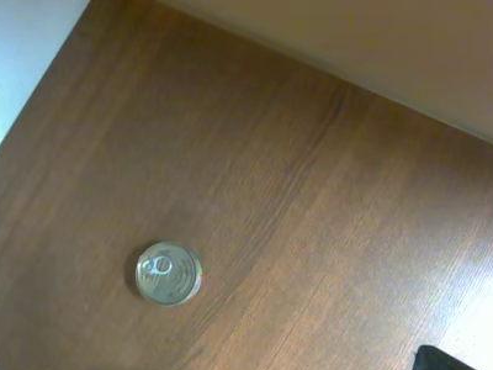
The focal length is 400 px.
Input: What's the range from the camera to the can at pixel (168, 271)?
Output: 47.5 cm.
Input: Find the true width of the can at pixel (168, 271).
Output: Close to 7.9 cm.
